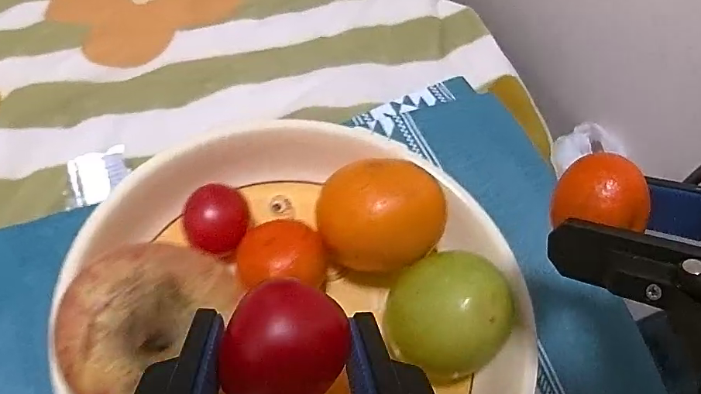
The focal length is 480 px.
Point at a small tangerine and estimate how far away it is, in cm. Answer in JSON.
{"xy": [280, 251], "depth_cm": 19.1}
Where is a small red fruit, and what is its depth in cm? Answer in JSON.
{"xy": [284, 358], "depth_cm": 10.0}
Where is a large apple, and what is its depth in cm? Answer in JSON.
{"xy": [127, 321], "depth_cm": 13.4}
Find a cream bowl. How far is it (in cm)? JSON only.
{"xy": [497, 244], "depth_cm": 20.4}
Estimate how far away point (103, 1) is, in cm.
62.6
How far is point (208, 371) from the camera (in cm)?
9.6
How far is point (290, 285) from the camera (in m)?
0.113
